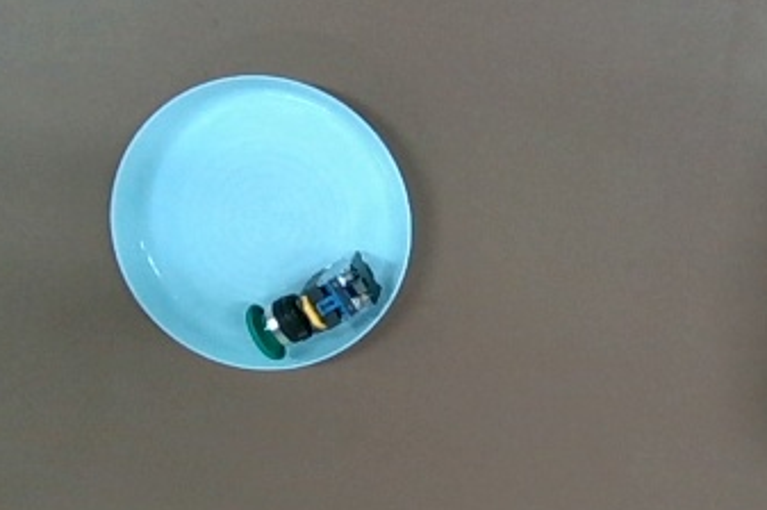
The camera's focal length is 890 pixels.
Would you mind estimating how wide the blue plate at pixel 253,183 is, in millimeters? Just about 183 millimeters.
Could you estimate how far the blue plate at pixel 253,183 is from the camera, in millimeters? About 548 millimeters from the camera.
